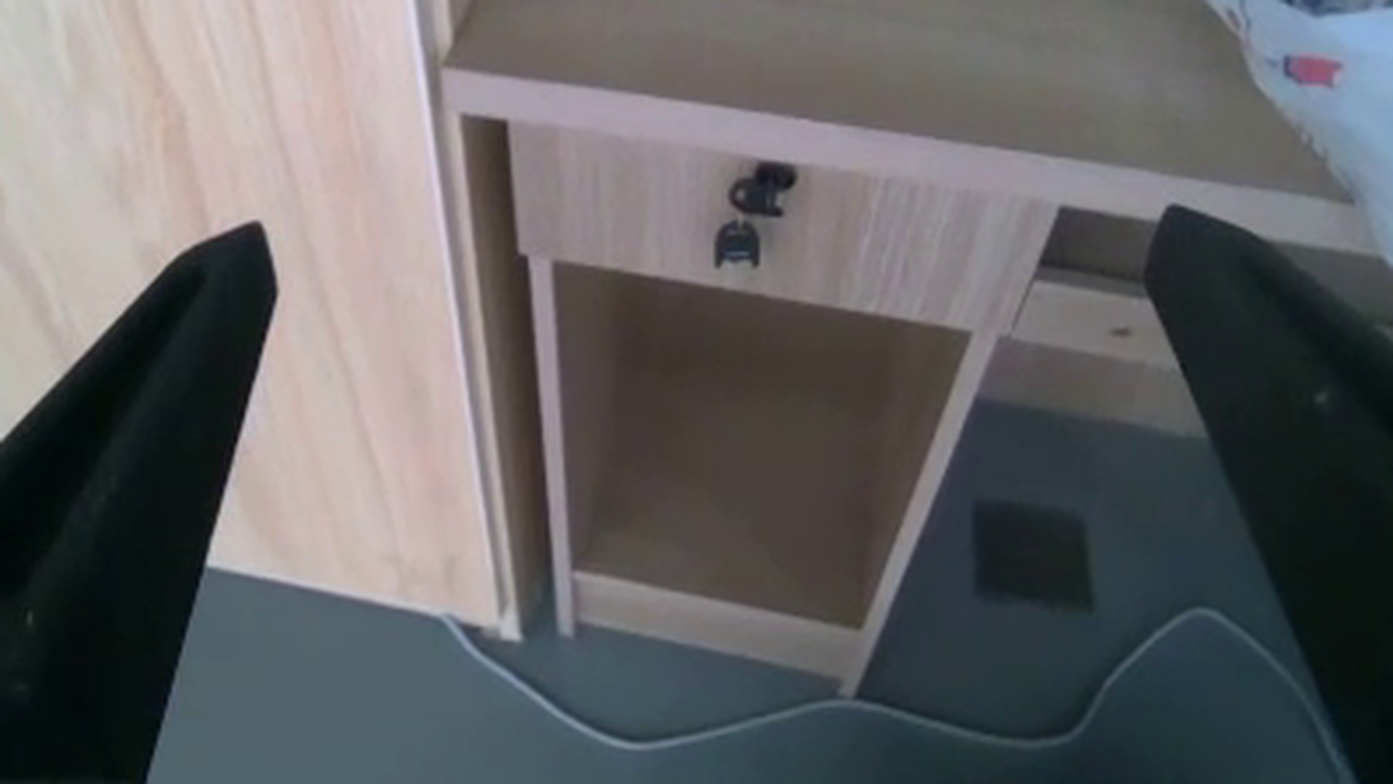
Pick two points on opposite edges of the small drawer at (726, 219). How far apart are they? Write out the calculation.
True size ≈ 25.8 cm
Edge pixels: (517, 185), (1028, 270)
Apparent size = √((1028 - 517)² + (270 - 185)²) = 518 px
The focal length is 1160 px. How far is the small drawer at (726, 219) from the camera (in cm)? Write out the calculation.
Distance from the camera = focal length × true size / apparent size = 1160 × 25.8 / 518 = 57.8 cm
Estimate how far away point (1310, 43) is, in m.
0.454
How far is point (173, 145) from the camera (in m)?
0.620
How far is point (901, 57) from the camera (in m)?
0.545
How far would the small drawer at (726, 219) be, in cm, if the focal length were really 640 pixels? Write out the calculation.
Distance from the camera = focal length × true size / apparent size = 640 × 25.8 / 518 = 31.9 cm
